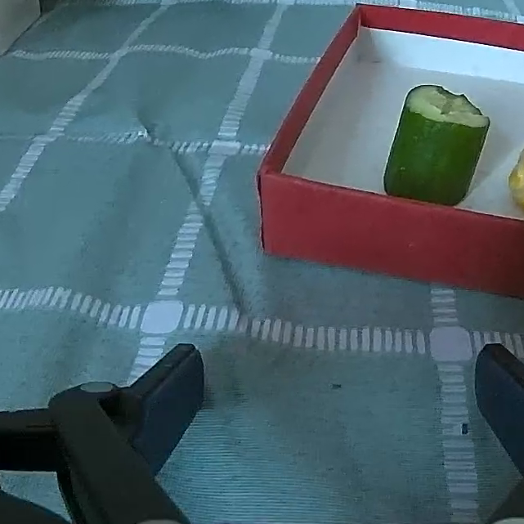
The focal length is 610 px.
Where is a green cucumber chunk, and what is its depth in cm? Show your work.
Pixel: (439, 139)
Edge pixels: (395, 134), (477, 160)
Size in the image = √((477 - 395)² + (160 - 134)²) = 86 px
Physical size ≈ 3.3 cm
Distance = focal length × physical size / size in the image = 610 × 3.3 / 86 = 23.4 cm
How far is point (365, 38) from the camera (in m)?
0.343
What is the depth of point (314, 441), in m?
0.154
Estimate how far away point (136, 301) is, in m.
0.191
